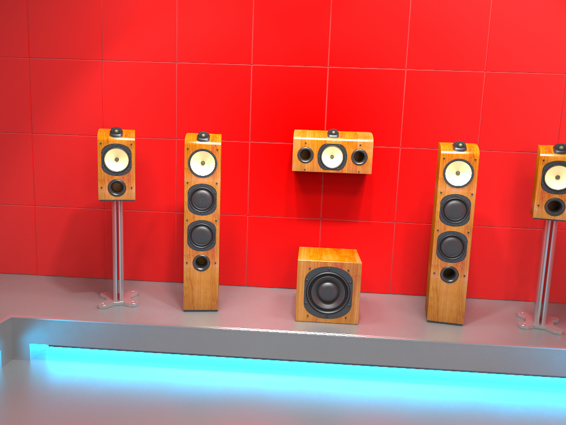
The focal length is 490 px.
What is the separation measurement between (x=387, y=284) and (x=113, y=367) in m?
1.82

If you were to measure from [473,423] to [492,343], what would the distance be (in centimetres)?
47

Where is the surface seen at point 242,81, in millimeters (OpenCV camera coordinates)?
(-268, -864, 3228)

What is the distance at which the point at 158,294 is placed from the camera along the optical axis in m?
3.19

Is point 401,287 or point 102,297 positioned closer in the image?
point 102,297

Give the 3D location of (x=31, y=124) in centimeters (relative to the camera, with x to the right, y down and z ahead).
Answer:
(-172, -60, 335)

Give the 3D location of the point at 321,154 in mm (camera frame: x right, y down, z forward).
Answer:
(238, -361, 3031)

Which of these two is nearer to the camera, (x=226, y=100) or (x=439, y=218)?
(x=439, y=218)

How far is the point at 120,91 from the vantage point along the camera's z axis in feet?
10.8

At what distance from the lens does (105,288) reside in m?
3.26

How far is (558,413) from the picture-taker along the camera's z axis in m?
2.40

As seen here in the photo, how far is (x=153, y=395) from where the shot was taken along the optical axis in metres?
2.42

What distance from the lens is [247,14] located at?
3165 mm

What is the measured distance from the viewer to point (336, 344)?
8.60 feet

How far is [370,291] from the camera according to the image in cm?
338

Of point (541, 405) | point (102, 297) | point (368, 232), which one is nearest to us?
point (541, 405)

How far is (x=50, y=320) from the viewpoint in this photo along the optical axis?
2698 millimetres

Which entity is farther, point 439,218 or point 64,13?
point 64,13

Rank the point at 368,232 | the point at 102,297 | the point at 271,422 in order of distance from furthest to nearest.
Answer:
the point at 368,232, the point at 102,297, the point at 271,422

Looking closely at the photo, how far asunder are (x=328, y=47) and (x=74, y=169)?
6.23ft

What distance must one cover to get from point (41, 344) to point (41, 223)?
0.96 m

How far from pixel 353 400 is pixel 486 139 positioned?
187 centimetres

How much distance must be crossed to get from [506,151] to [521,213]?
0.42 meters
